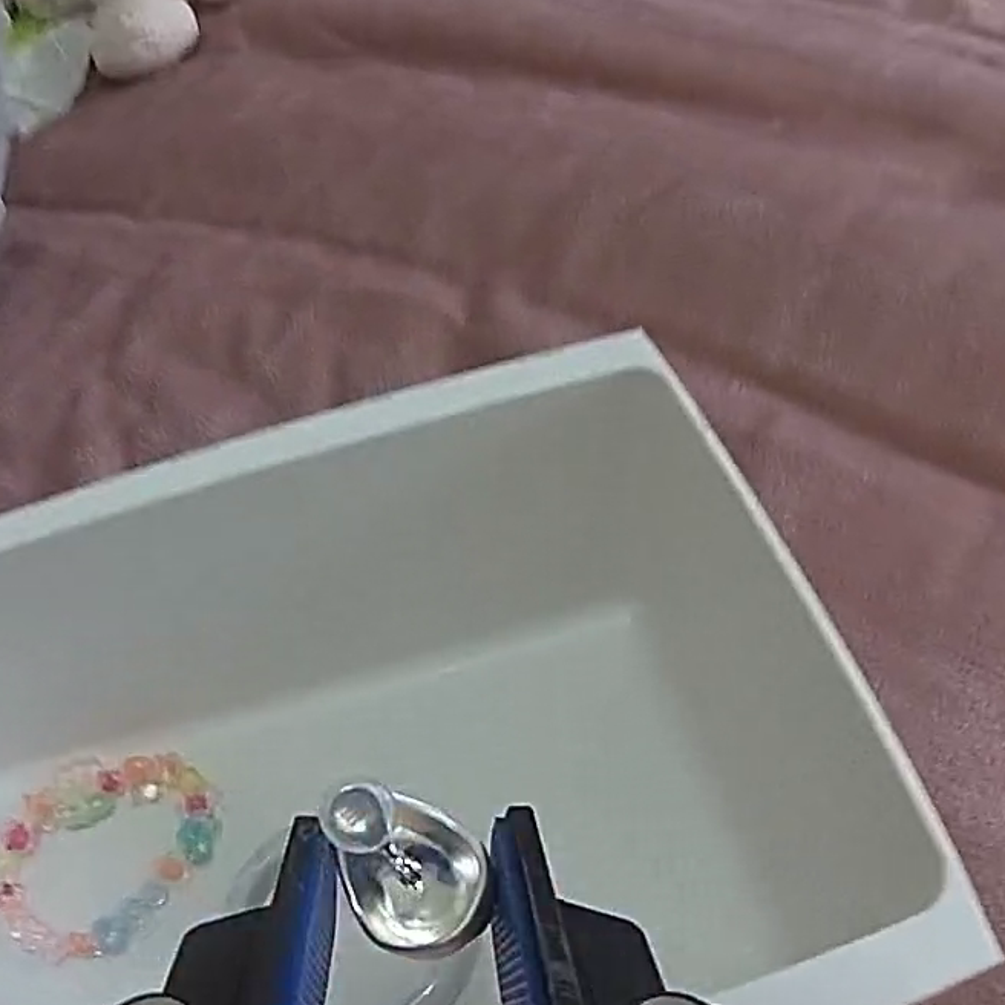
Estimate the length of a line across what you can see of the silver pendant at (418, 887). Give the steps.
Real size ≈ 2.5 cm
Edge pixels: (386, 788), (440, 954)
Size in the image = √((440 - 386)² + (954 - 788)²) = 175 px
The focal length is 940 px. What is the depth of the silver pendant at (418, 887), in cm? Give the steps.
Distance from the camera = focal length × real size / size in the image = 940 × 2.5 / 175 = 13.4 cm
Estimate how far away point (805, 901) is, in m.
0.21
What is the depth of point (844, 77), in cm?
41.8
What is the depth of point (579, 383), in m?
0.24
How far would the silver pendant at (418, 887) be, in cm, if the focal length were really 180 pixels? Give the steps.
Distance from the camera = focal length × real size / size in the image = 180 × 2.5 / 175 = 2.6 cm
